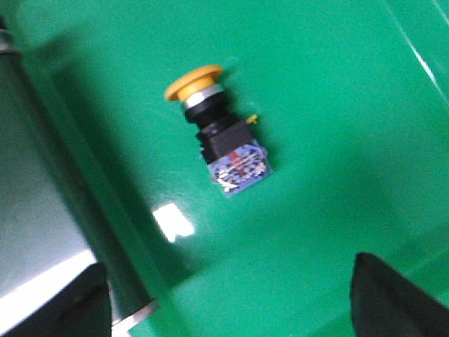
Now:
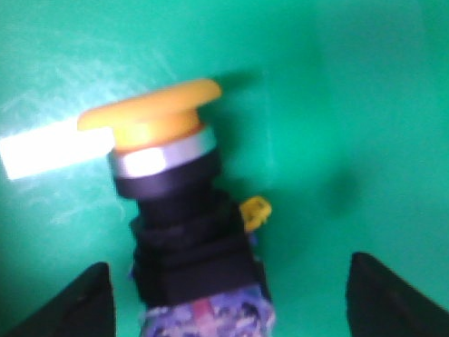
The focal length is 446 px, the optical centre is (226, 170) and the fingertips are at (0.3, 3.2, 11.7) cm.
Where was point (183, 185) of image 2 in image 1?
[212, 105]
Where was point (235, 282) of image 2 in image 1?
[244, 138]
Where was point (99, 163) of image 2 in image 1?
[177, 113]
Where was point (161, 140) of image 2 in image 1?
[200, 89]
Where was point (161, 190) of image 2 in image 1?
[203, 108]
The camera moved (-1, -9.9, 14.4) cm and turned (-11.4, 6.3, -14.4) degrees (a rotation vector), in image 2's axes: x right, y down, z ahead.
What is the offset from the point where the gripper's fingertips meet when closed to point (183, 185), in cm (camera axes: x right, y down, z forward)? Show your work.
In image 1: (212, 105)
Lens distortion: small
Without the rotation = (212, 105) rotated by (11.4, -6.3, 14.4) degrees = (190, 2)
Shift in y = 2 - 185 = -183 px
Pixels from centre = 2 - 170 = -168 px
Depth = (focal length · move down - pixels from centre · move ahead) / shift = (446 · (-9.9) - (-168) · 14.4) / (-183) = (-4415.4 - (-2419.2)) / (-183) = -1996.2 / (-183) = 10.9 cm
Right of the camera = (x - centre x) · depth / focal length = (183 - 226) · 10.9 / 446 = -1.1 cm
Down from the camera = (y - centre y) · depth / focal length = (185 - 170) · 10.9 / 446 = 0.4 cm
From the fingertips = (right, down, depth) - fingertips = (-1.1, 0.4, 10.9) - (0.3, 3.2, 11.7) = (-1.4, -2.8, -0.8) cm
Would the fingertips close on that exact spot? no
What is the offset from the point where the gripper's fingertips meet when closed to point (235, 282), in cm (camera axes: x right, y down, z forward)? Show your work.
In image 1: (244, 138)
Lens distortion: small
Without the rotation = (244, 138) rotated by (11.4, -6.3, 14.4) degrees = (214, 47)
Shift in y = 47 - 282 = -235 px
Pixels from centre = 47 - 170 = -123 px
Depth = (focal length · move down - pixels from centre · move ahead) / shift = (446 · (-9.9) - (-123) · 14.4) / (-235) = (-4415.4 - (-1771.2)) / (-235) = -2644.2 / (-235) = 11.3 cm
Right of the camera = (x - centre x) · depth / focal length = (235 - 226) · 11.3 / 446 = 0.2 cm
Down from the camera = (y - centre y) · depth / focal length = (282 - 170) · 11.3 / 446 = 2.8 cm
From the fingertips = (right, down, depth) - fingertips = (0.2, 2.8, 11.3) - (0.3, 3.2, 11.7) = (-0.1, -0.4, -0.4) cm
Would the fingertips close on that exact spot? yes
